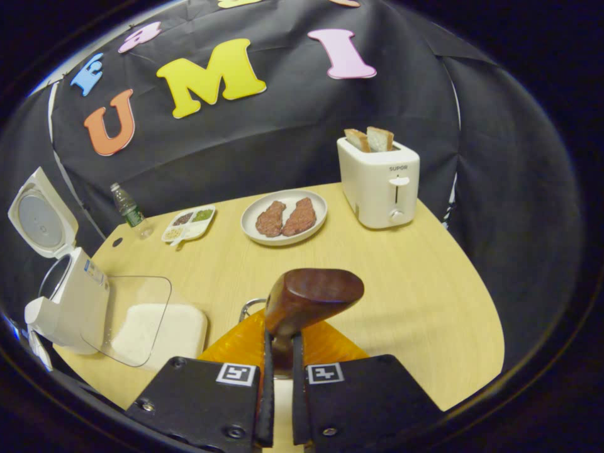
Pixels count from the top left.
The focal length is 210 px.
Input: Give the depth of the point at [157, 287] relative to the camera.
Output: ~34.0 cm.
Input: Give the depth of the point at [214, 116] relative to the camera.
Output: ~54.5 cm.
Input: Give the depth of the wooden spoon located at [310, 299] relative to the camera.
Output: ~6.3 cm.
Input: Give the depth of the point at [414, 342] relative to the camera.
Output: ~20.0 cm.
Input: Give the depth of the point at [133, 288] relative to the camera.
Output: ~33.7 cm.
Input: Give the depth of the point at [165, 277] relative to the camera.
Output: ~36.5 cm.
